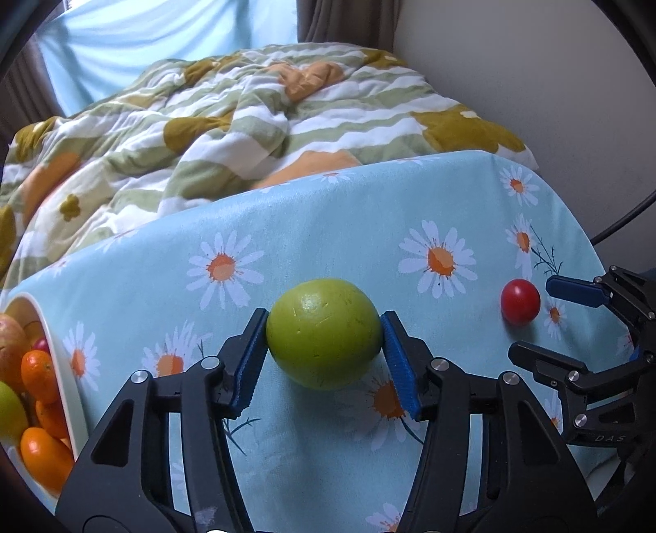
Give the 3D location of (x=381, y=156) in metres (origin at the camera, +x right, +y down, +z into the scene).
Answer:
(0.096, -0.164, 0.413)

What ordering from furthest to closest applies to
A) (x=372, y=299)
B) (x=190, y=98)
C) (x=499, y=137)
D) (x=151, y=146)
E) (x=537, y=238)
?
(x=190, y=98) > (x=151, y=146) > (x=499, y=137) > (x=537, y=238) > (x=372, y=299)

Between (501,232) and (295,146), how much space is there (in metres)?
0.413

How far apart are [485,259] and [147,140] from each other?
627mm

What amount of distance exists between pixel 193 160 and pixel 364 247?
317 millimetres

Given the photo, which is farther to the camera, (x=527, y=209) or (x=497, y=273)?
(x=527, y=209)

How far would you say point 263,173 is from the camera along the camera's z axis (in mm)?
425

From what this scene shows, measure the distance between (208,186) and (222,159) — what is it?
5.0 centimetres

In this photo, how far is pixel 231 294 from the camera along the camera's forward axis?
14.6 centimetres

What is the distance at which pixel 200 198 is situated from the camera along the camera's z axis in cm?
32.8

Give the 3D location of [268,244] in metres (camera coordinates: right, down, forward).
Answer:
(-0.038, -0.004, 0.163)

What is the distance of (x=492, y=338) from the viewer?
0.138 m

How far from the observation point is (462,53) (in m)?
0.574

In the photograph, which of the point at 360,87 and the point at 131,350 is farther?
the point at 360,87

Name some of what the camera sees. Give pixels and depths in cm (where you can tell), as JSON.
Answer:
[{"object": "wall", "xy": [554, 62]}, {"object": "daisy tablecloth", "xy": [328, 230], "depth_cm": 17.0}, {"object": "red fruit", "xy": [520, 302], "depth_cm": 12.7}, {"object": "white bowl", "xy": [58, 349]}, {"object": "green apple", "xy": [324, 333], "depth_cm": 9.2}]

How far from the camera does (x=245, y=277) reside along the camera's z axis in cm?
15.2

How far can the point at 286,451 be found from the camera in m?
0.105

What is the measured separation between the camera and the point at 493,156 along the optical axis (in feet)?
0.746
